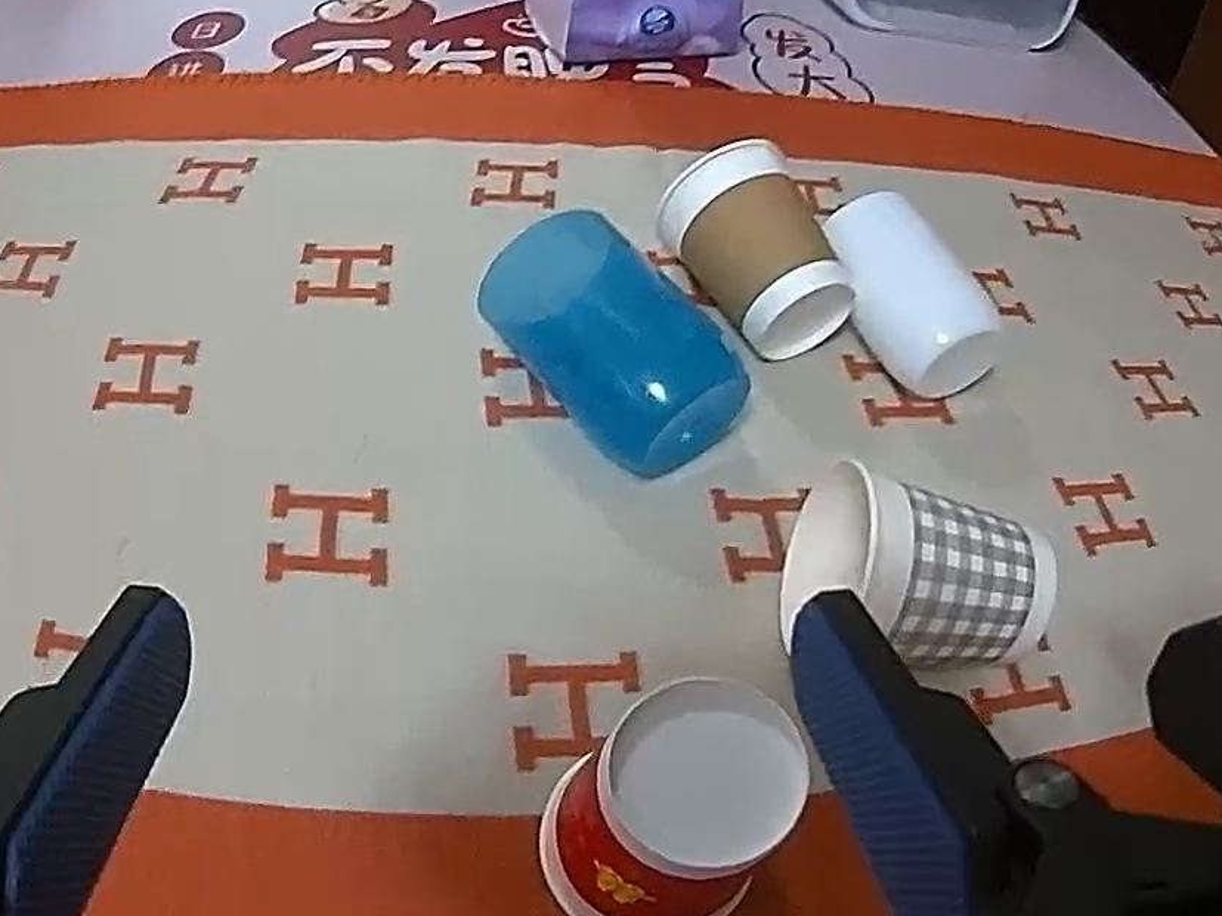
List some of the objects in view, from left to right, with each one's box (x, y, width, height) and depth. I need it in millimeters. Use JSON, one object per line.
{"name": "blue plastic cup", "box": [477, 210, 274, 267], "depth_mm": 350}
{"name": "brown paper cup", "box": [658, 140, 195, 220], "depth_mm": 405}
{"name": "checkered paper cup", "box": [780, 461, 278, 207], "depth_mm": 268}
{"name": "white cup", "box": [823, 191, 179, 206], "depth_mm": 382}

